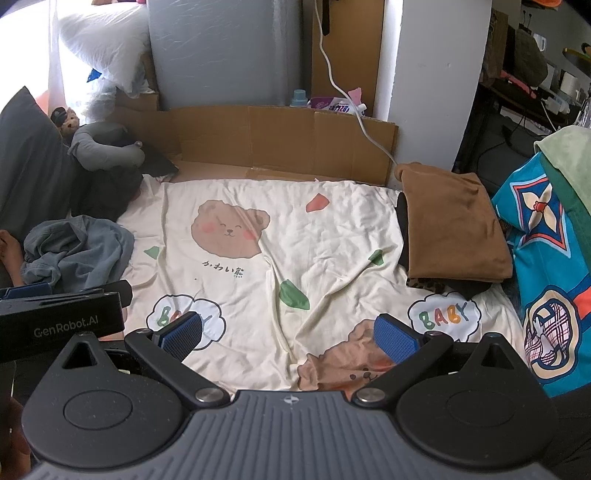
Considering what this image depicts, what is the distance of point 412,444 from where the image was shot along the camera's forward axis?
4.1 cm

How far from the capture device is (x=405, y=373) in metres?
0.067

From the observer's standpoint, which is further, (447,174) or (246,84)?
(246,84)

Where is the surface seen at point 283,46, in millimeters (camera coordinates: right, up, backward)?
(-27, 635, -684)

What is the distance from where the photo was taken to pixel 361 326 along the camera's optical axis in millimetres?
523

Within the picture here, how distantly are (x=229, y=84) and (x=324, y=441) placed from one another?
0.943 m

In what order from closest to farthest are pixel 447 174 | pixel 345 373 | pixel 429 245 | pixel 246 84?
pixel 345 373
pixel 429 245
pixel 447 174
pixel 246 84

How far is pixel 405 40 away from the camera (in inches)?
19.50

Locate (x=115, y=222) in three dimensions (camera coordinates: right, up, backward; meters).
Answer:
(-0.533, 0.085, -0.702)

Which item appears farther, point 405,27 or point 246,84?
point 246,84

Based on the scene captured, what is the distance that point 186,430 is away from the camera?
0.044 meters

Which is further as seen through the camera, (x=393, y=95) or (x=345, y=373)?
(x=393, y=95)

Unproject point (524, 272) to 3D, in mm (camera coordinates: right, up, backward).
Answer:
(534, -51, -462)

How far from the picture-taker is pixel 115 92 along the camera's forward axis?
0.714 metres

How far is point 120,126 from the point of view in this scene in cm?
83.7

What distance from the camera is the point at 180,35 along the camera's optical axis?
632mm

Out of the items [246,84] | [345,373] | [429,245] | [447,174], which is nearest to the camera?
[345,373]

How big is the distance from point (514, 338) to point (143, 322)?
0.848m

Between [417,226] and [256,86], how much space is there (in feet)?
2.121

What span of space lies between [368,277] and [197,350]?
39.2 centimetres

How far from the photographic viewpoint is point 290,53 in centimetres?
74.9

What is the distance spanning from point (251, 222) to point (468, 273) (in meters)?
0.546

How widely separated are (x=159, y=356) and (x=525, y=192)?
26.71 inches
